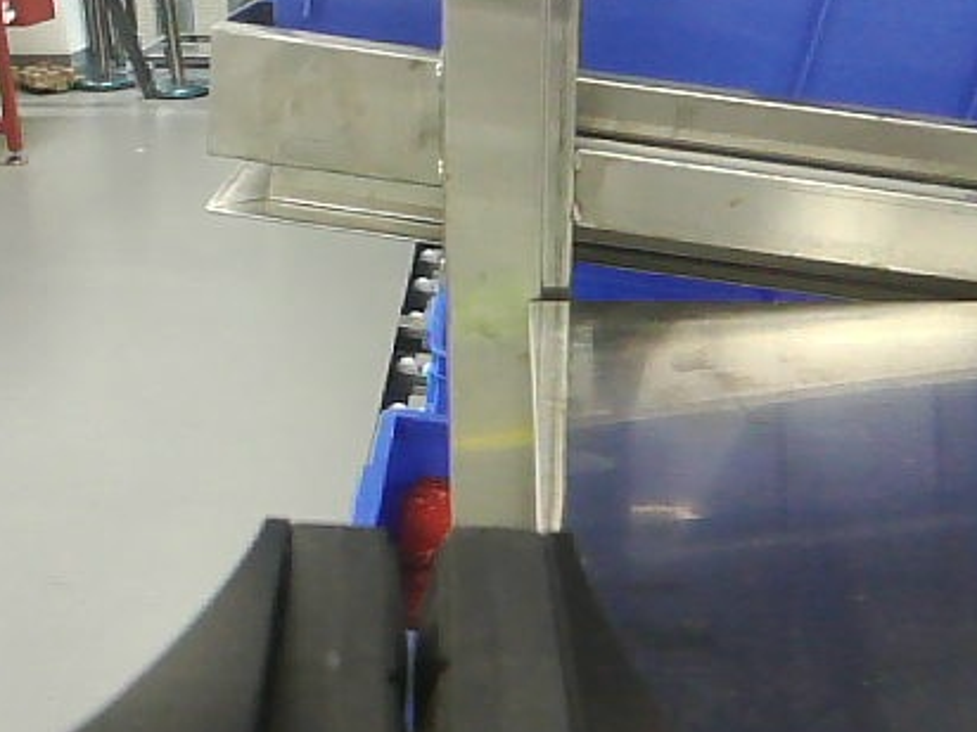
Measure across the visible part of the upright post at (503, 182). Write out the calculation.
Real size ≈ 6.1 cm
Edge pixels: (444, 182), (572, 182)
Size in the image = 572 − 444 = 128 px
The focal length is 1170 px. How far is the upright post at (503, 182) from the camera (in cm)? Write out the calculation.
Depth = focal length × real size ÷ size in the image = 1170 × 6.1 ÷ 128 = 55.8 cm
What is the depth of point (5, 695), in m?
1.475
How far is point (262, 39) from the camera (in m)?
0.605
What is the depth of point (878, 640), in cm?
33.5
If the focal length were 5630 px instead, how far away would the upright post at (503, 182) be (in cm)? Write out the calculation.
Depth = focal length × real size ÷ size in the image = 5630 × 6.1 ÷ 128 = 268.3 cm
